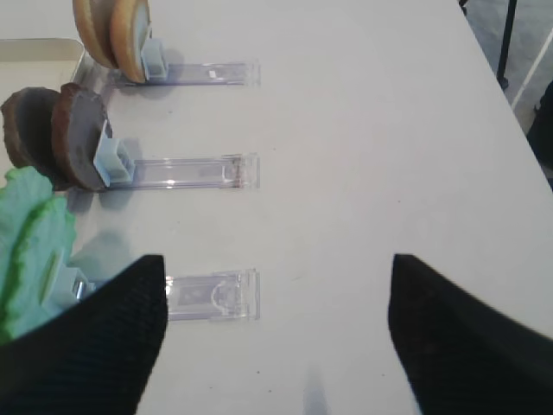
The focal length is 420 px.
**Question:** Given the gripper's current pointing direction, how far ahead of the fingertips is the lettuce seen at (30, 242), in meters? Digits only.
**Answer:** 0.093

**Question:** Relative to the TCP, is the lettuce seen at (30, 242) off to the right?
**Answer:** Nope.

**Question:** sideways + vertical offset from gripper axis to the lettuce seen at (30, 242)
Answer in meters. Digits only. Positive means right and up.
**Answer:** [-0.128, -0.036]

